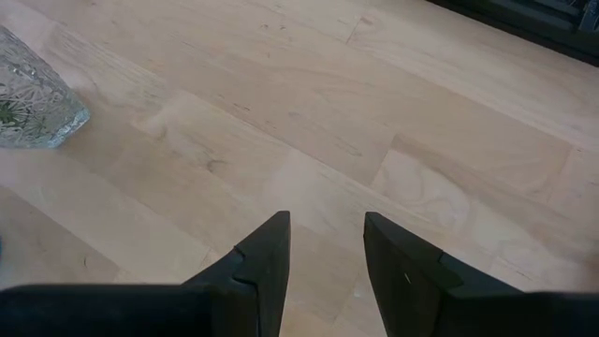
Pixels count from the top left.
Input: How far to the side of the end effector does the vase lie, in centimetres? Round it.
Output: Left 19 centimeters
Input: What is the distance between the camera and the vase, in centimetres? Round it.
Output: 21 centimeters
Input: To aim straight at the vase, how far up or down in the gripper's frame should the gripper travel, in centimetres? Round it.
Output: Up 2 centimeters
